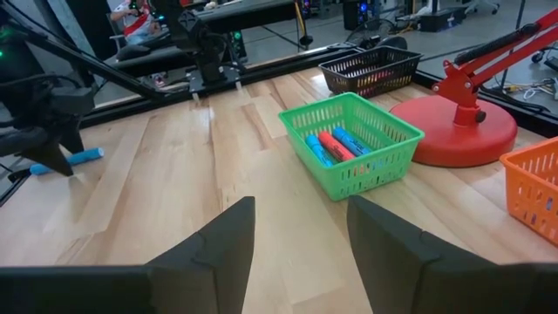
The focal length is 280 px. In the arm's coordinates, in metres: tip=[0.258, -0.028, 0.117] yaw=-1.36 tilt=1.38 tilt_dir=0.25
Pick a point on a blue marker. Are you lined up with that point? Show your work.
Blue marker: at (353, 145)
Where the gripper would land if it went straight down: below the picture
Error right in the picture ≈ 0.068 m
Error up in the picture ≈ 0.231 m
Picture right, in the arm's axes = (cos(yaw), sin(yaw)) = (cos(-1.36), sin(-1.36)) = (0.209, -0.978)
Picture up, in the arm's axes = (-sin(yaw), cos(yaw)) = (0.978, 0.209)
Move = error right × picture right + error up × picture up = 0.068 × (0.209, -0.978) + 0.231 × (0.978, 0.209) = (0.240, -0.018) m
Goal = tip + move = (0.258, -0.028) + (0.240, -0.018) = (0.498, -0.046) m
Distance to move = √(0.240² + (-0.018)²) = 0.241 m
Lined up (within 0.02 m)? 0.241 ≥ 0.02, so no
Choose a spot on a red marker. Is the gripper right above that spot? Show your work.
Red marker: at (334, 146)
Where the gripper would land if it went straight down: below the picture
Error right in the picture ≈ 0.044 m
Error up in the picture ≈ 0.235 m
Picture right, in the arm's axes = (cos(yaw), sin(yaw)) = (cos(-1.36), sin(-1.36)) = (0.209, -0.978)
Picture up, in the arm's axes = (-sin(yaw), cos(yaw)) = (0.978, 0.209)
Move = error right × picture right + error up × picture up = 0.044 × (0.209, -0.978) + 0.235 × (0.978, 0.209) = (0.239, 0.006) m
Goal = tip + move = (0.258, -0.028) + (0.239, 0.006) = (0.497, -0.022) m
Distance to move = √(0.239² + 0.006²) = 0.239 m
Lined up (within 0.02 m)? 0.239 ≥ 0.02, so no
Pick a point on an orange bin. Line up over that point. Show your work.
Orange bin: at (529, 162)
Where the gripper would land if it went straight down: below the picture
Error right in the picture ≈ 0.194 m
Error up in the picture ≈ 0.120 m
Picture right, in the arm's axes = (cos(yaw), sin(yaw)) = (cos(-1.36), sin(-1.36)) = (0.209, -0.978)
Picture up, in the arm's axes = (-sin(yaw), cos(yaw)) = (0.978, 0.209)
Move = error right × picture right + error up × picture up = 0.194 × (0.209, -0.978) + 0.120 × (0.978, 0.209) = (0.158, -0.165) m
Goal = tip + move = (0.258, -0.028) + (0.158, -0.165) = (0.416, -0.193) m
Distance to move = √(0.158² + (-0.165)²) = 0.228 m
Lined up before moving (within 0.02 m)? 0.228 ≥ 0.02, so no
